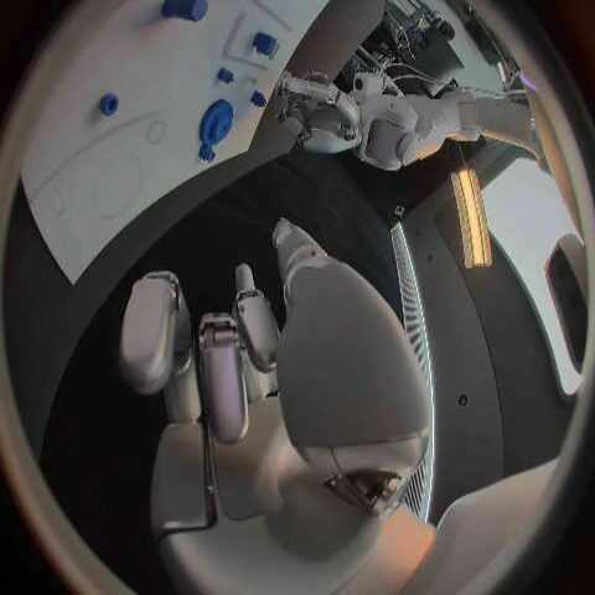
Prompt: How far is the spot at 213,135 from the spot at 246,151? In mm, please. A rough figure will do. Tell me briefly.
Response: Approximately 201 mm.

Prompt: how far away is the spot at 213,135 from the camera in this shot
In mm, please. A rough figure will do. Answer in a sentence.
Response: The camera is 183 mm from the spot at 213,135.

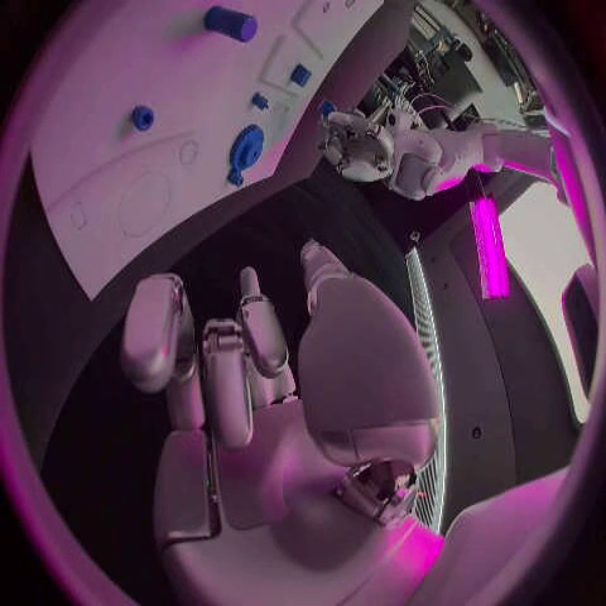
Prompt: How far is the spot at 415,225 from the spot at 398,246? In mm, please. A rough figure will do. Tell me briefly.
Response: Approximately 413 mm.

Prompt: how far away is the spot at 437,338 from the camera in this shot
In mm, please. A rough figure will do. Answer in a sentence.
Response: The camera is 1454 mm from the spot at 437,338.

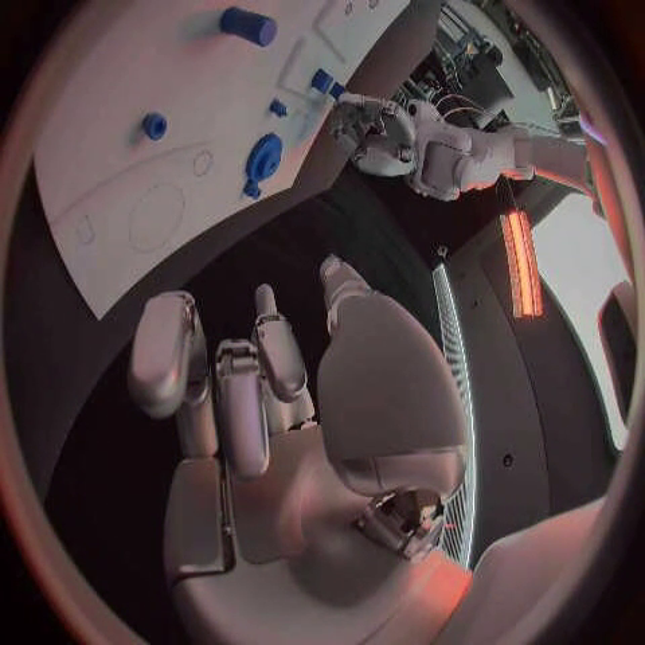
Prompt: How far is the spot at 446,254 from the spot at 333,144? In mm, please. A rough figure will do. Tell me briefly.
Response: Approximately 2755 mm.

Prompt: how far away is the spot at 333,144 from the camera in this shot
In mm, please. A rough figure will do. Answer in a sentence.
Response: The camera is 388 mm from the spot at 333,144.

